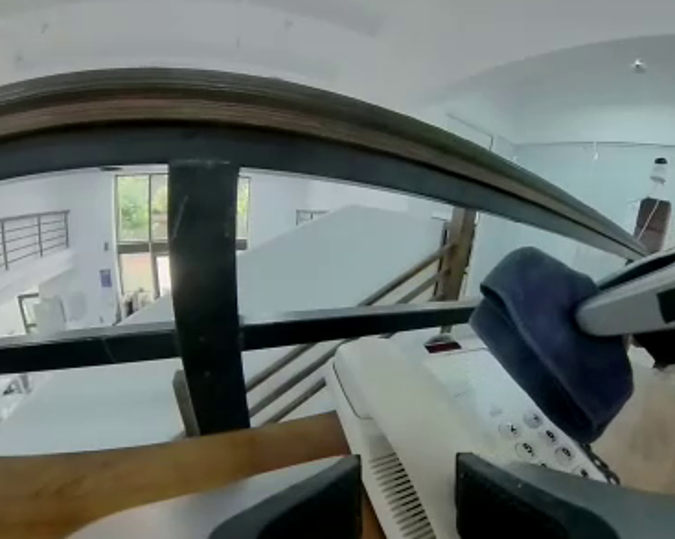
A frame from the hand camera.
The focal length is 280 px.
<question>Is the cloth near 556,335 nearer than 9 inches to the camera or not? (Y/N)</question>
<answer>Y.</answer>
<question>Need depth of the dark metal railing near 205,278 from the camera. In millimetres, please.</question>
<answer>About 272 millimetres.</answer>
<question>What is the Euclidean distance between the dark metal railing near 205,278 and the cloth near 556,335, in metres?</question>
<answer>About 0.300 metres.</answer>
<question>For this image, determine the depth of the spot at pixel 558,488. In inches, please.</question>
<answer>About 1.7 inches.</answer>
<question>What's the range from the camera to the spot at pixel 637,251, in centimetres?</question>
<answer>About 68.3 centimetres.</answer>
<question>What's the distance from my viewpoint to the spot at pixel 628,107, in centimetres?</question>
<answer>About 244.7 centimetres.</answer>
